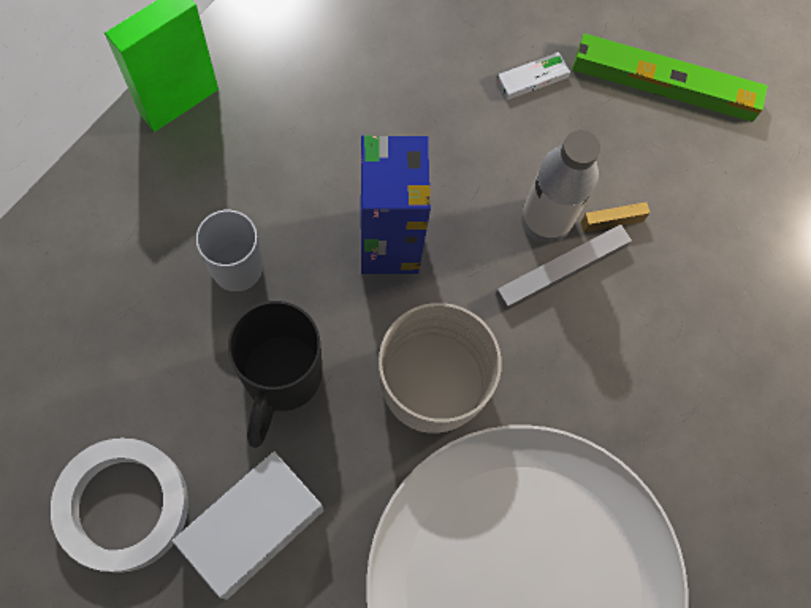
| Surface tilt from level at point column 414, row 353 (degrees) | 0 degrees |
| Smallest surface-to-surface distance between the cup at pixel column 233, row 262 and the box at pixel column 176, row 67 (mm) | 138 millimetres |
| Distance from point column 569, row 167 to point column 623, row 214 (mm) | 140 millimetres |
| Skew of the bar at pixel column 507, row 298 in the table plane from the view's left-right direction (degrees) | 29 degrees |
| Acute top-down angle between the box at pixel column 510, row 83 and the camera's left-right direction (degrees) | 24 degrees |
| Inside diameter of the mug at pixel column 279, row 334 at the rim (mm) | 70 millimetres |
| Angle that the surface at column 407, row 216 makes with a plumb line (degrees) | 2 degrees |
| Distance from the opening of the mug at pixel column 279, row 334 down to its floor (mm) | 92 millimetres |
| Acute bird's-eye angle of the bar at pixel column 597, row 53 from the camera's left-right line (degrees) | 17 degrees |
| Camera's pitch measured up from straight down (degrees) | 18 degrees |
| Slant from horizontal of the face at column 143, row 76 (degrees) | 90 degrees |
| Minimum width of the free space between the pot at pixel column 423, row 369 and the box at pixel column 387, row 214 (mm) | 56 millimetres |
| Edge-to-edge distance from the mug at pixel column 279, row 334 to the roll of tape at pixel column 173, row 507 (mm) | 67 millimetres |
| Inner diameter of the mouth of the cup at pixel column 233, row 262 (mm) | 49 millimetres |
